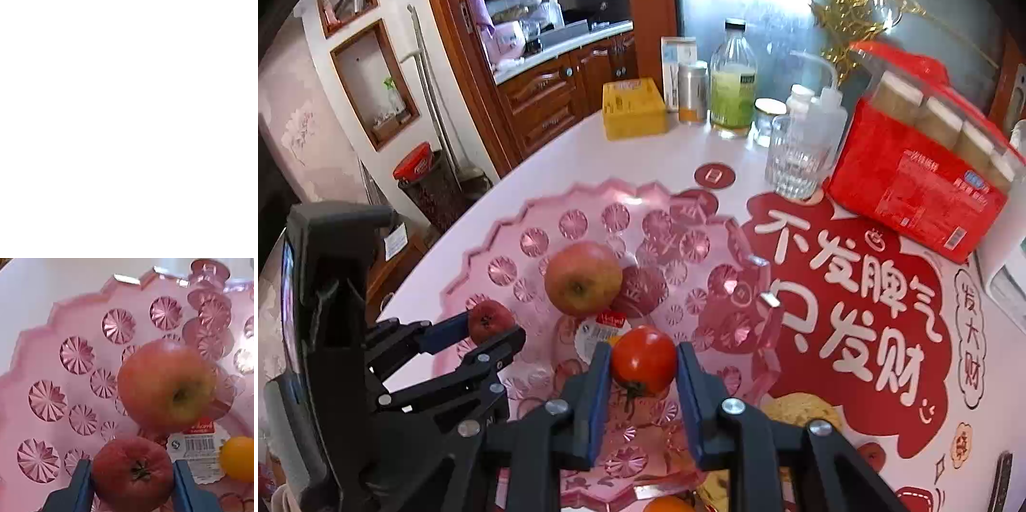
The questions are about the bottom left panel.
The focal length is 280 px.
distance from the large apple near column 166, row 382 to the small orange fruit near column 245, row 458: 0.074 meters.
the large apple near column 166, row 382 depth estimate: 0.169 meters.
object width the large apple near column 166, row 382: 0.062 meters.
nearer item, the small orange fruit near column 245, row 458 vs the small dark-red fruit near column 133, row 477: The small dark-red fruit.
